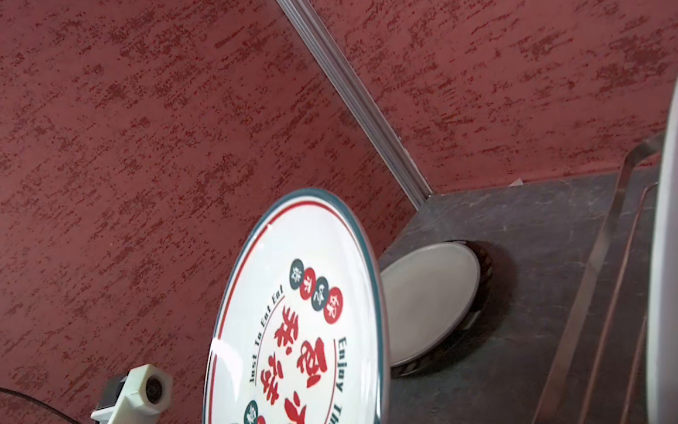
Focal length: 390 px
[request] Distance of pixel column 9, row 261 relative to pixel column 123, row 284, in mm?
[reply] Best guess: 142 millimeters.
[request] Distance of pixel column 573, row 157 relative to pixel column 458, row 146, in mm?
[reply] Best guess: 190 millimeters.
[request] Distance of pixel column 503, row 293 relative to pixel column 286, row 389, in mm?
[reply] Best guess: 329 millimeters.
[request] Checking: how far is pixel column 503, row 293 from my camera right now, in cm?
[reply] Pixel column 503, row 293 sits about 46.2 centimeters away.
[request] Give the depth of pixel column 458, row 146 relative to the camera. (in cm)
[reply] That's 70.6 centimeters.
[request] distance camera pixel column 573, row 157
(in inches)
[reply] Its depth is about 22.1 inches.
